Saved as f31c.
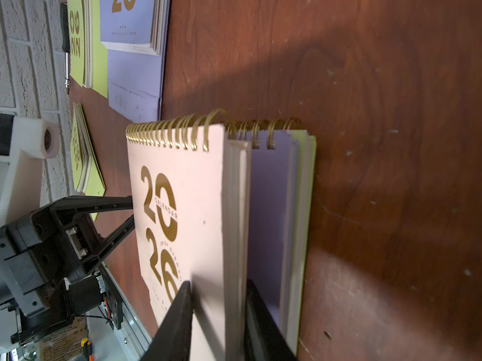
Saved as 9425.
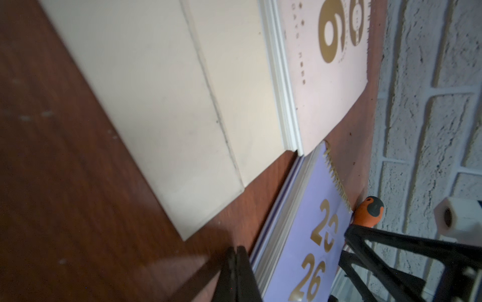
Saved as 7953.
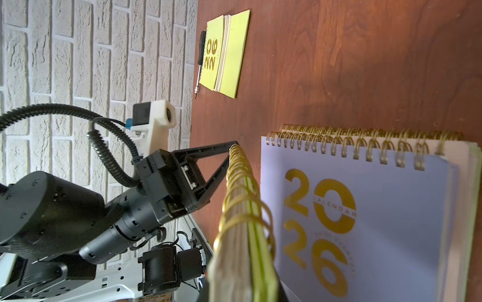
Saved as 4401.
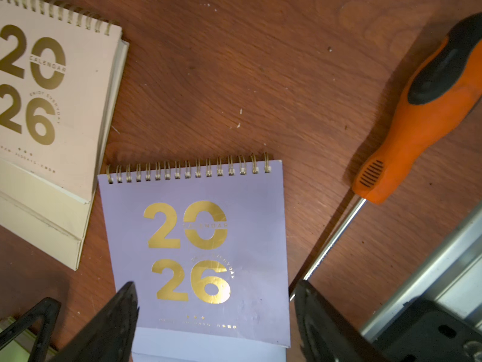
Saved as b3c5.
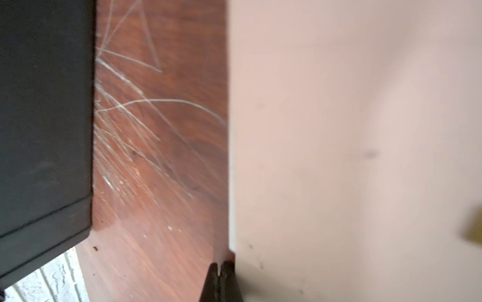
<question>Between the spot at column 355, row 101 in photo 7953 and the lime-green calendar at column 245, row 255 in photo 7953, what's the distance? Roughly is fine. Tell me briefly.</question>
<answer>Just about 7 inches.</answer>
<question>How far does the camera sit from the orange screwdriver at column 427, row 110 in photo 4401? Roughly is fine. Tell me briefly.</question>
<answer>Maybe 4 inches.</answer>
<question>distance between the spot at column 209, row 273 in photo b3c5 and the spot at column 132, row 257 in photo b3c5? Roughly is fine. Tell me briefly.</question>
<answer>~5 inches</answer>
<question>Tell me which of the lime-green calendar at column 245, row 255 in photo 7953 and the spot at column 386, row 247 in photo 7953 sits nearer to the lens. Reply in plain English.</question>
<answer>Looks like the lime-green calendar at column 245, row 255 in photo 7953.</answer>
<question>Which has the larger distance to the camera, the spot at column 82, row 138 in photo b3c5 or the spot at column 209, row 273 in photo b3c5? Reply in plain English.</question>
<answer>The spot at column 82, row 138 in photo b3c5, I'd say.</answer>
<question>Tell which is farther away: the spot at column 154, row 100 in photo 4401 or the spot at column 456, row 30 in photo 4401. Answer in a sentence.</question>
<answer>The spot at column 154, row 100 in photo 4401 is further away.</answer>
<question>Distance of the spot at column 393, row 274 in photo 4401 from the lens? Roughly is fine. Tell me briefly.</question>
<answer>Around 6 inches.</answer>
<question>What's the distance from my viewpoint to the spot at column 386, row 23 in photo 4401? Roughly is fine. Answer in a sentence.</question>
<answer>The spot at column 386, row 23 in photo 4401 sits about 5 inches away.</answer>
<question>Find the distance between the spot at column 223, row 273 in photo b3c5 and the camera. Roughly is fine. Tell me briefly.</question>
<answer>Approximately 3 inches.</answer>
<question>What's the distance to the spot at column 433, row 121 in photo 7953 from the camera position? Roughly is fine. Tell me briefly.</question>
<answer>Close to 5 inches.</answer>
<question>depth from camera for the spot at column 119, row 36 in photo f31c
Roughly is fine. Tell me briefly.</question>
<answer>Estimated at 8 inches.</answer>
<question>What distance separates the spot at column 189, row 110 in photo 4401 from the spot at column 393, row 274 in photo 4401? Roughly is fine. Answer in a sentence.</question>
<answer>They're about 7 inches apart.</answer>
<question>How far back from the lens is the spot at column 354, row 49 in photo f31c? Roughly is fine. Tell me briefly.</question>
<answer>About 4 inches from the camera.</answer>
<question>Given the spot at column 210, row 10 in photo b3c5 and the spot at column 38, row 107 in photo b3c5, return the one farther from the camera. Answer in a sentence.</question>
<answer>That would be the spot at column 38, row 107 in photo b3c5.</answer>
